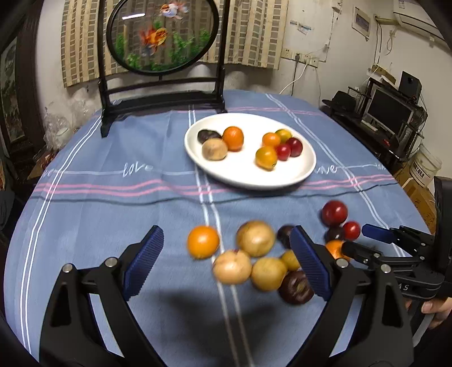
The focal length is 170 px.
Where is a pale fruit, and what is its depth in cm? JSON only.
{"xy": [232, 267], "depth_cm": 15.6}
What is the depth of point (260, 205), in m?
0.247
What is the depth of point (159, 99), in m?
0.432
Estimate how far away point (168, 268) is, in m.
0.168
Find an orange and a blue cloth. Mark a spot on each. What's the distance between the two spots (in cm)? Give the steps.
Orange: at (203, 242), depth: about 17.4 cm
Blue cloth: at (113, 212), depth: about 21.0 cm
Offset in the image plane: about 14.1 cm
Depth offset = 21.0 - 17.4 = 3.6 cm
Total distance = sqrt(offset in the image plane^2 + depth offset^2) = sqrt(14.1^2 + 3.6^2) = 14.6 cm
